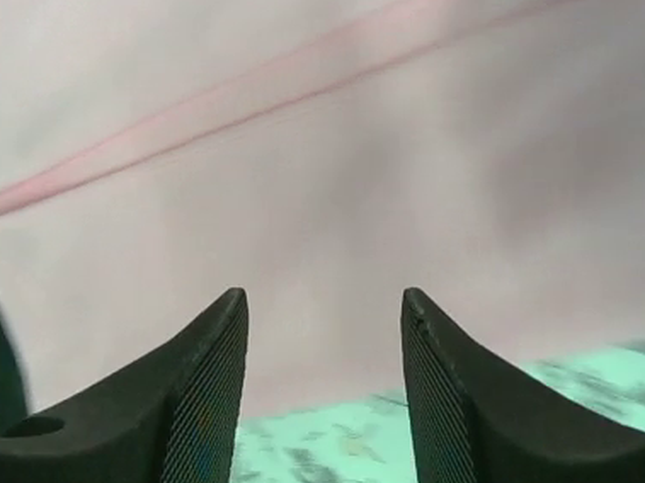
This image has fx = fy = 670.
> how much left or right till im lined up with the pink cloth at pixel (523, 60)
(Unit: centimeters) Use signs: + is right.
6.5
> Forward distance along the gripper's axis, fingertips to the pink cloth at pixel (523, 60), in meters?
0.100
